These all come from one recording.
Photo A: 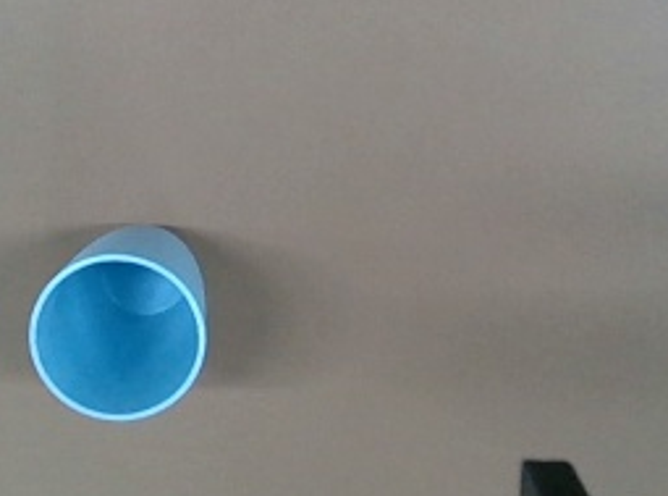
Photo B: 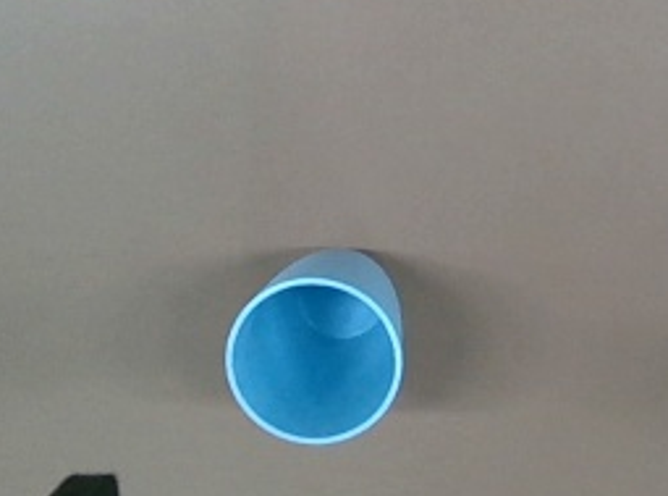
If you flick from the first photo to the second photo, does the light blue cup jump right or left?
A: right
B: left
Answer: A
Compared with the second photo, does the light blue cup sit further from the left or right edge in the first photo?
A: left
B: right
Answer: B
